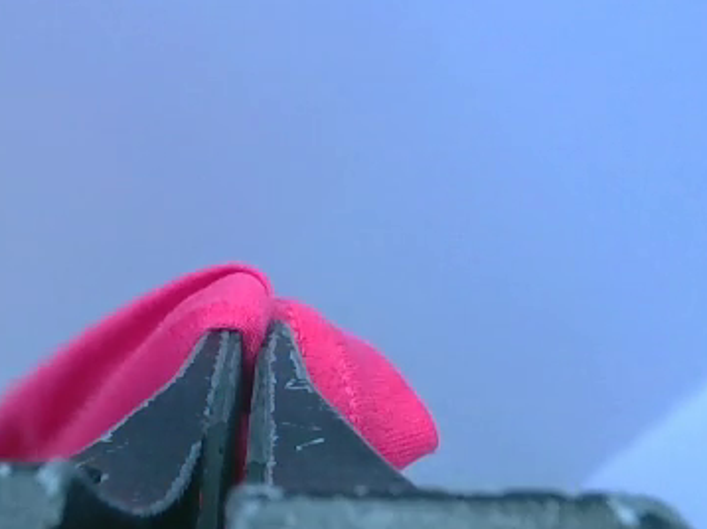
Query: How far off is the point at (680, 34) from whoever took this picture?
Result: Around 56.5 cm.
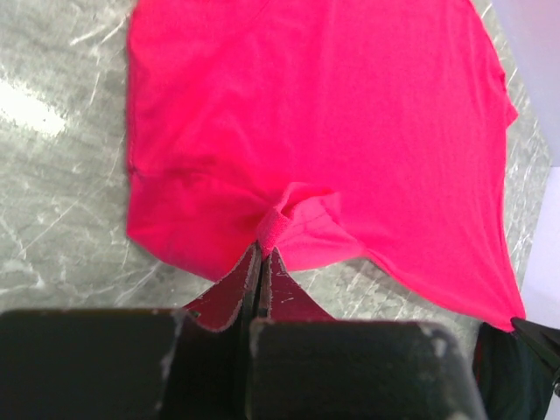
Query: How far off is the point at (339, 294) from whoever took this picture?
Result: Around 36.1 cm.
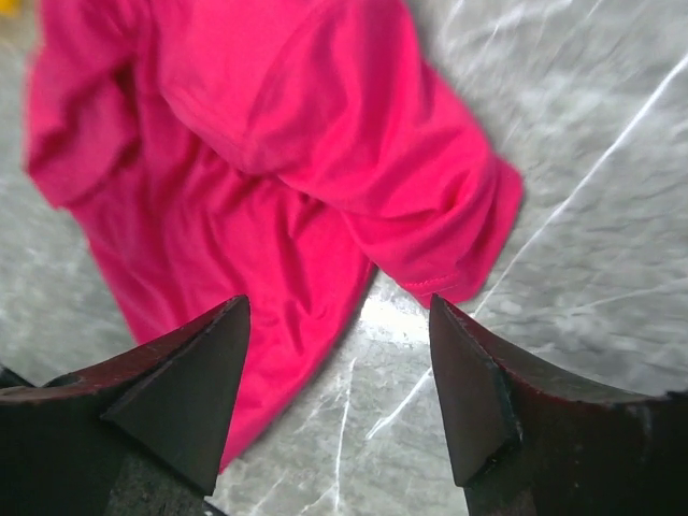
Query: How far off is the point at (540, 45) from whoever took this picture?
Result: Around 20.5 cm.
